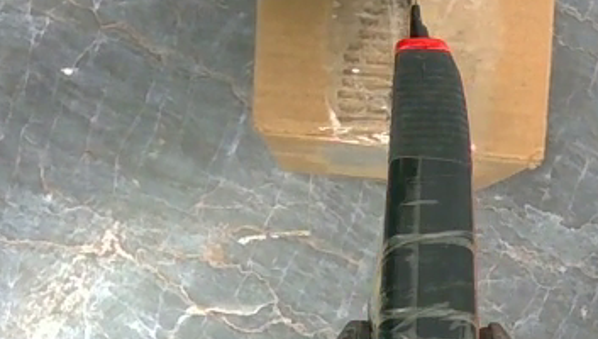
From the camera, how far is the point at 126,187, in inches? Looks like 14.1 in.
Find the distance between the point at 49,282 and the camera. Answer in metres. About 0.355 m.
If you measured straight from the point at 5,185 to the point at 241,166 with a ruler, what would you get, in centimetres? Around 10.5 cm, point to point.
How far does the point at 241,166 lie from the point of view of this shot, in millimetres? That's 357 mm.
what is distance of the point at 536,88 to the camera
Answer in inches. 9.3 in.
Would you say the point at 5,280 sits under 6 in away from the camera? No.
